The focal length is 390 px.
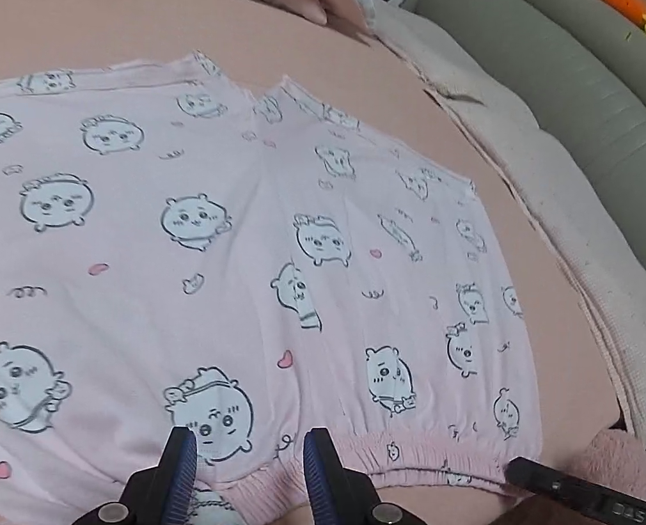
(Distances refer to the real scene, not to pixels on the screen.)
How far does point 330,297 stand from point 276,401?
0.253 feet

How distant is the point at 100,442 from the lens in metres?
0.12

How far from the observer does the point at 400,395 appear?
0.21 meters

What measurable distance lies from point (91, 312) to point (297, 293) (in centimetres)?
11.1

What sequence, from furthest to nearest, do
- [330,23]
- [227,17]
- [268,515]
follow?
[330,23] > [227,17] > [268,515]

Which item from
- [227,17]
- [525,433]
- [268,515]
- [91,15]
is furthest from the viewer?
[227,17]

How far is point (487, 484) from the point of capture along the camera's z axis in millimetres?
213

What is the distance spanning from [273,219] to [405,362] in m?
0.12

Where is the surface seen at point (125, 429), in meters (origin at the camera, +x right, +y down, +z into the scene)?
(-0.077, 0.065, 0.131)

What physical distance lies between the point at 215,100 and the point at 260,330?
0.22 meters

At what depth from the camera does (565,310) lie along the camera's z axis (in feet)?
1.47

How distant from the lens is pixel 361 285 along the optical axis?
0.25 meters

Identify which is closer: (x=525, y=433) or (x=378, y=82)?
(x=525, y=433)

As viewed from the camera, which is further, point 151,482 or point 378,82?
point 378,82

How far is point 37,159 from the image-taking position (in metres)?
0.18

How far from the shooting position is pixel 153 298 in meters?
0.17

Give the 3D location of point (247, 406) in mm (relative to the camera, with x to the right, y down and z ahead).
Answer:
(-33, 64, 165)

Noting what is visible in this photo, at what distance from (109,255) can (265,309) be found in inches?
3.33

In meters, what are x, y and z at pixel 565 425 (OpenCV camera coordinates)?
(0.241, 0.138, 0.305)

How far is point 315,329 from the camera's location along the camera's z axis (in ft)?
0.69

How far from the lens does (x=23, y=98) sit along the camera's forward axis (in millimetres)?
210

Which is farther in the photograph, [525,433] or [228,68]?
[228,68]

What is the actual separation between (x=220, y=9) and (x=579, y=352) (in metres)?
0.66
